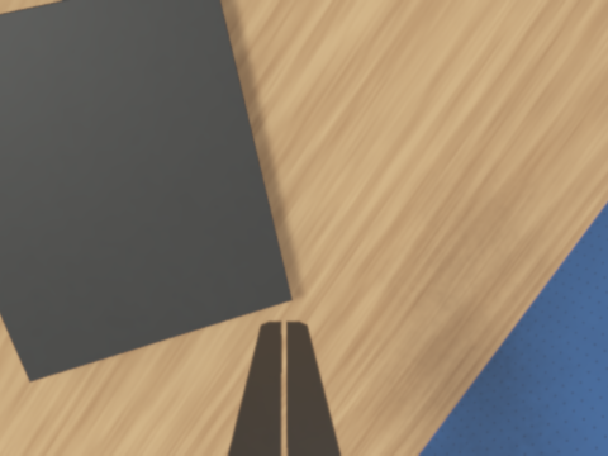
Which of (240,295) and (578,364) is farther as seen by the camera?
(578,364)

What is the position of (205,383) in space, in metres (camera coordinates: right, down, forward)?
(-0.070, 0.111, 0.388)

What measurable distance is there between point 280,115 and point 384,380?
0.221 meters

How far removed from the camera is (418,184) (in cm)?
38.9

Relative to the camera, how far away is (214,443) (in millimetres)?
404

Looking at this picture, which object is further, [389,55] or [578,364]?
[578,364]

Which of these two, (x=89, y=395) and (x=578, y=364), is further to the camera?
(x=578, y=364)

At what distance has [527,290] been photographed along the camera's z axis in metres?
0.441

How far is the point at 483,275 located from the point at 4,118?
34.2 cm

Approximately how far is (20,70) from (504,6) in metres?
0.302

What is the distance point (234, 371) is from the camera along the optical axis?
1.285ft

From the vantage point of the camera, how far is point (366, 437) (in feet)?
1.442

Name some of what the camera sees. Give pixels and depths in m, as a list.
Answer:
- box (98, 171): 0.302 m

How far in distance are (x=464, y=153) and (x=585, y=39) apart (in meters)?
0.116

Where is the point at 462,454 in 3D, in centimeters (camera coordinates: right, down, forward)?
(18.9, 27.0, 66.2)

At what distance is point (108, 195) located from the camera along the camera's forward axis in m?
0.307

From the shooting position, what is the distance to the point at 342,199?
37.7 centimetres

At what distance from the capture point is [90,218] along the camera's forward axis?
30.8 cm
